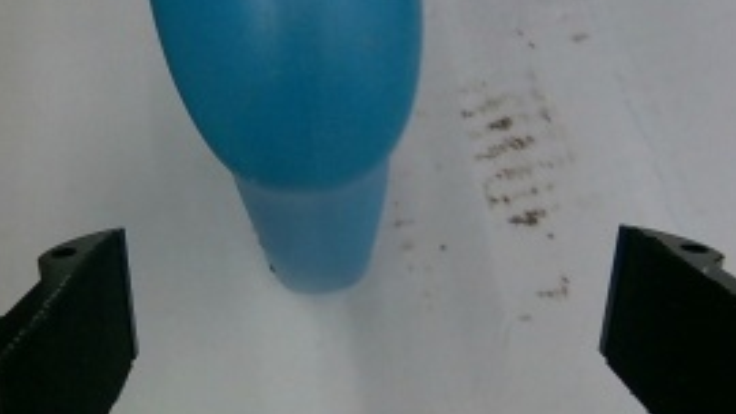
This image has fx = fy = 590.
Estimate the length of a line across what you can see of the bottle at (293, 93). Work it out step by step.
Physical size ≈ 4.4 cm
Edge pixels: (181, 93), (412, 93)
Apparent size = 412 - 181 = 231 px
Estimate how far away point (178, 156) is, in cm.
27.4
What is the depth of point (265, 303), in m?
0.254
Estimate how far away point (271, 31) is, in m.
0.101
